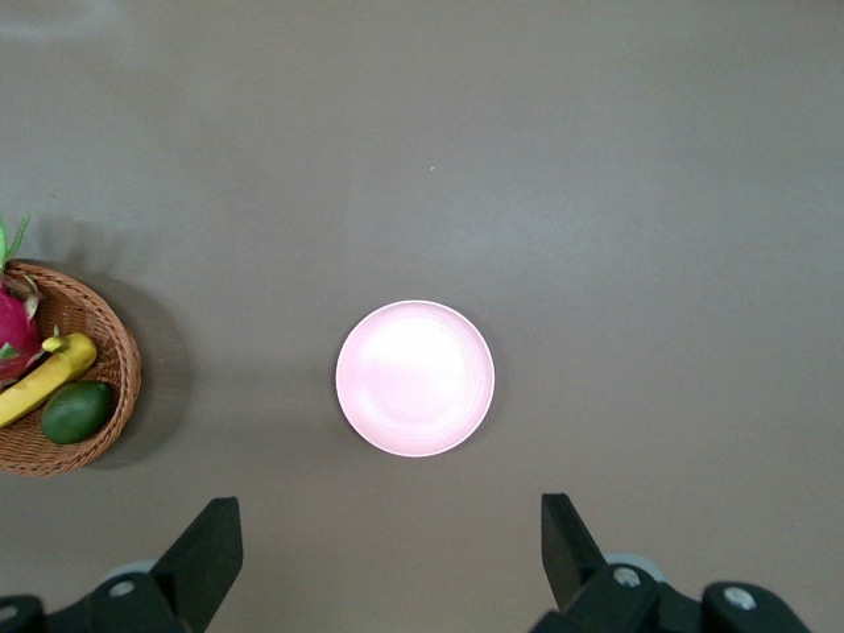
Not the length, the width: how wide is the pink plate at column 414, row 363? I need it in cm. 19.6 centimeters
